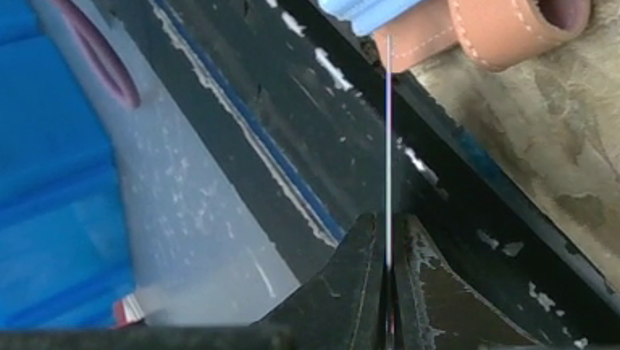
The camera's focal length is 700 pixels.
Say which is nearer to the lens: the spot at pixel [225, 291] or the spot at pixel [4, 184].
The spot at pixel [225, 291].
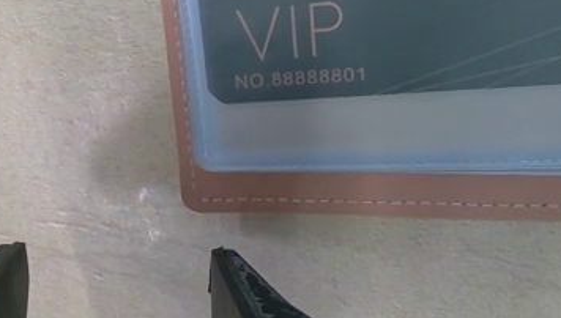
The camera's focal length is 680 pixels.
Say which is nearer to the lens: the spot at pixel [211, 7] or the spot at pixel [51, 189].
The spot at pixel [211, 7].
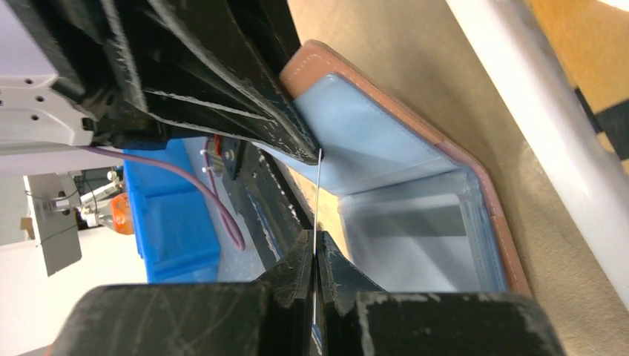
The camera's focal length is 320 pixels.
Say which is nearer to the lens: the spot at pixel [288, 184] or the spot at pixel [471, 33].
The spot at pixel [471, 33].
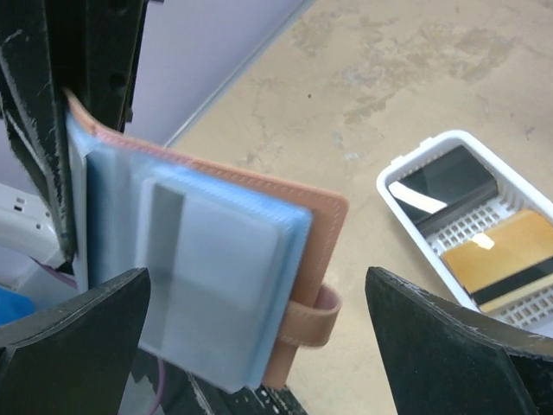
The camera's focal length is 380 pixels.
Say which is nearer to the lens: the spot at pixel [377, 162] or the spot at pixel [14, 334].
The spot at pixel [14, 334].
